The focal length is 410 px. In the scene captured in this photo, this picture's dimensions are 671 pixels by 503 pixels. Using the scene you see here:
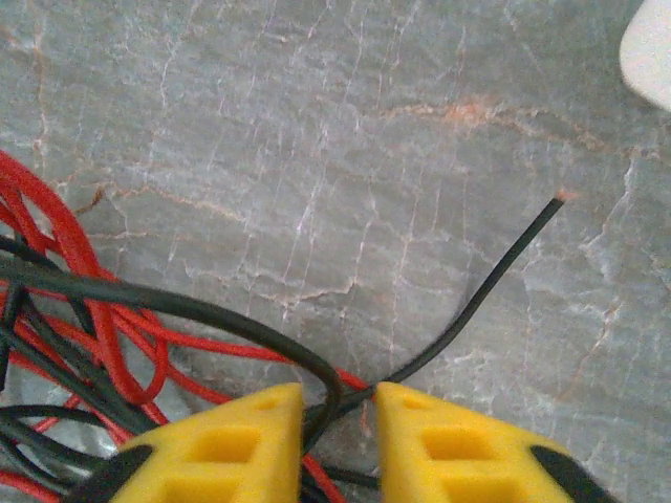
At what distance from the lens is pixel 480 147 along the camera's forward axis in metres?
0.143

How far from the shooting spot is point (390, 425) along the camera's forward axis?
0.072m

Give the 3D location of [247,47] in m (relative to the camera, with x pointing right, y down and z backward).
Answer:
(-0.033, -0.072, -0.146)

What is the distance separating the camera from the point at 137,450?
2.46 inches

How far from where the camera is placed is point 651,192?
143 mm

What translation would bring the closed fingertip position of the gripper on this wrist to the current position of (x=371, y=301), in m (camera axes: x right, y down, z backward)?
(0.010, -0.018, -0.041)

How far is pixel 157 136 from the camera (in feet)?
0.459

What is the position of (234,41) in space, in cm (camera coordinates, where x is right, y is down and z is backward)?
(-3.8, -7.4, -14.6)

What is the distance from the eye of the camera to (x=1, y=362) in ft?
0.406

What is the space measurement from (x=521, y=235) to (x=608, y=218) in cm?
3.3

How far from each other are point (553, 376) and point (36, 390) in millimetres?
165

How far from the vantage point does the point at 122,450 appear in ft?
0.204

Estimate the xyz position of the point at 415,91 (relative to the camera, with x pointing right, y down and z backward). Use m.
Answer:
(0.027, -0.056, -0.145)

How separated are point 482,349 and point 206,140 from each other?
0.382 ft

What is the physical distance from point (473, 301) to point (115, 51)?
0.496 ft

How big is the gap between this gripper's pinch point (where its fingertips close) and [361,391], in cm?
3.7

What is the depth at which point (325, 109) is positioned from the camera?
143 millimetres

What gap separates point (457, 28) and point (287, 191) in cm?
8.7

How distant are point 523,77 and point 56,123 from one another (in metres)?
0.166

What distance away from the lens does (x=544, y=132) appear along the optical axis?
5.70 inches

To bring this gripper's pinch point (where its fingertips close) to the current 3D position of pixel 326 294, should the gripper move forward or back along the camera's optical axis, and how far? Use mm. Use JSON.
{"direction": "forward", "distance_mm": 41}

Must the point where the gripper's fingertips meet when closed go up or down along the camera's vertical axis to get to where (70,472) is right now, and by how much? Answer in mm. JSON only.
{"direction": "down", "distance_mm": 33}
